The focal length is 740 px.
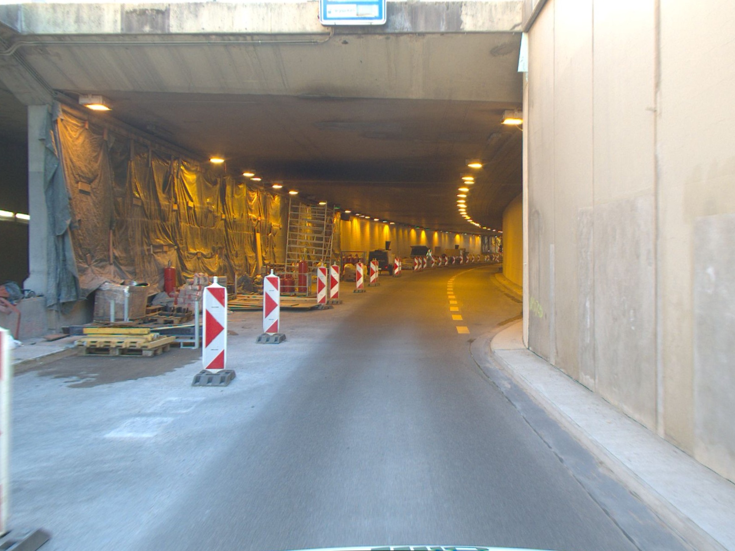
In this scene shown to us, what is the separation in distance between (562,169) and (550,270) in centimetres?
152

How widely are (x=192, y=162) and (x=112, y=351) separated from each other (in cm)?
1175

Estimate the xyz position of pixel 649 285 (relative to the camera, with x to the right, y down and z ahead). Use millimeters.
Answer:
(2515, 88, 6533)

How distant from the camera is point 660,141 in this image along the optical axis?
621 centimetres

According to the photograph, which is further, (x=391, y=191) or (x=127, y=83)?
(x=391, y=191)

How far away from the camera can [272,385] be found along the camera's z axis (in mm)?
9346

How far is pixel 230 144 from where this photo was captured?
69.4ft

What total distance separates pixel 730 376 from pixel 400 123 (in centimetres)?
1274

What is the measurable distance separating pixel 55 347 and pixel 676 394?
398 inches

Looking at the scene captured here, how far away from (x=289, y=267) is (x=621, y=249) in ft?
88.1

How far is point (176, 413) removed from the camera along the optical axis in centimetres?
761

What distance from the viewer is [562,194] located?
9907 millimetres

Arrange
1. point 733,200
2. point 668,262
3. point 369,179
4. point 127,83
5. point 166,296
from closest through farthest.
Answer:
point 733,200
point 668,262
point 127,83
point 166,296
point 369,179

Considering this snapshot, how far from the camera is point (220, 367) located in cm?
956

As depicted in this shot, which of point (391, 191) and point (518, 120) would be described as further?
point (391, 191)

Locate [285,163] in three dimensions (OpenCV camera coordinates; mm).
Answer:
(-2816, -3654, 25533)

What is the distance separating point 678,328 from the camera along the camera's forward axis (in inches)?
232

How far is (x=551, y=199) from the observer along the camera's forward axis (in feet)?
34.5

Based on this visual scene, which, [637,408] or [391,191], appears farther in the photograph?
[391,191]

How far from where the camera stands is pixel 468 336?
15.0 m

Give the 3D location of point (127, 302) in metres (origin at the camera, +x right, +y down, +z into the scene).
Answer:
(-4.94, 0.52, 15.41)

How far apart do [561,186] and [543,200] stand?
1.19 metres

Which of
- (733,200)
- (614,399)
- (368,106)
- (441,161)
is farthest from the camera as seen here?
(441,161)
